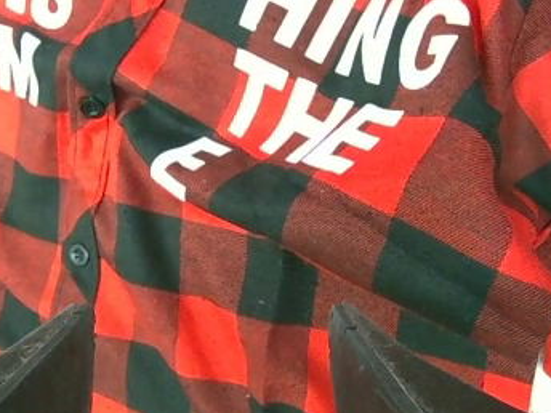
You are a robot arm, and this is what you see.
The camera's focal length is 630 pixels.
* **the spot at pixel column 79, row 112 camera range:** 0.324 m
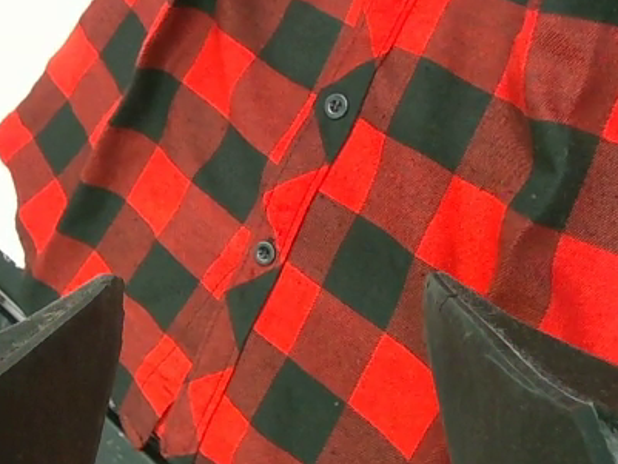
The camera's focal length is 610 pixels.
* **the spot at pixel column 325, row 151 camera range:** 0.295 m
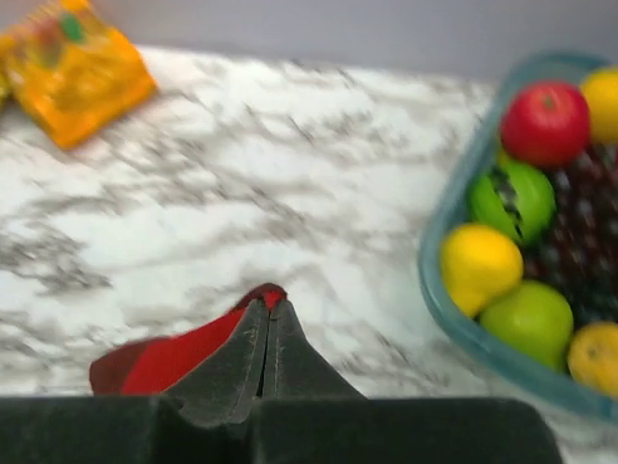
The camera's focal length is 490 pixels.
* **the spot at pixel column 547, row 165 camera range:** 0.471 m
